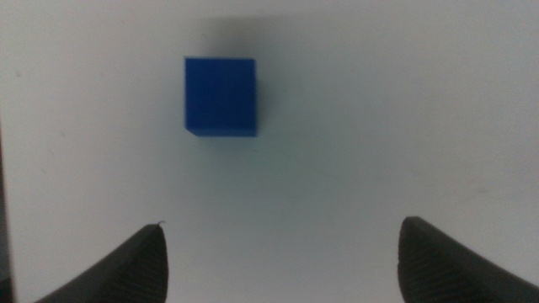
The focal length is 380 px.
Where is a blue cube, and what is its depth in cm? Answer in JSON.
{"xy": [221, 96], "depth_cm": 26.1}
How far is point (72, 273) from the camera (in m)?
0.304
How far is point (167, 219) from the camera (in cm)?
30.7
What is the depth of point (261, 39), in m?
0.316
